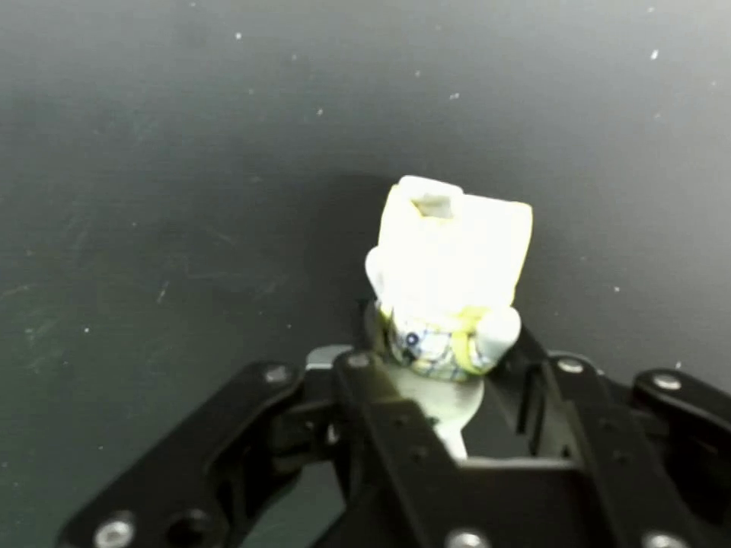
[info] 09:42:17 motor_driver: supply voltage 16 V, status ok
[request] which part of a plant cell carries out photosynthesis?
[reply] the chloroplast
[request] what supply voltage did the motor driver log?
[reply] it logged a supply voltage of 16 V.
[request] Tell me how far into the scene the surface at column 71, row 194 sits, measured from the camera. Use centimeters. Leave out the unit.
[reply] 16.3
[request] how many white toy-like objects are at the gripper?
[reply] there's just one.
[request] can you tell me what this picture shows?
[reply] a black robot gripper is at a small white toy-like object with yellow and plaid details, over a dark surface with light specks.
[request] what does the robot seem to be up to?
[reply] grasping a small object
